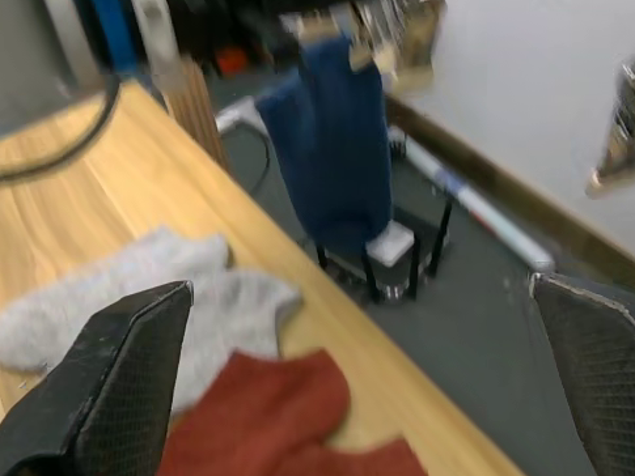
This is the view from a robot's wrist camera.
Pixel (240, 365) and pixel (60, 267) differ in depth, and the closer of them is pixel (240, 365).
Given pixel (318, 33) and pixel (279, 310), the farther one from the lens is pixel (279, 310).
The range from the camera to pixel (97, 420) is 6.3 cm.
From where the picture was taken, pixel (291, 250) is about 40.7 cm away.
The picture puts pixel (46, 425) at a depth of 6.0 cm.
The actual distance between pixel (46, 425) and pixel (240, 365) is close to 28.5 cm.
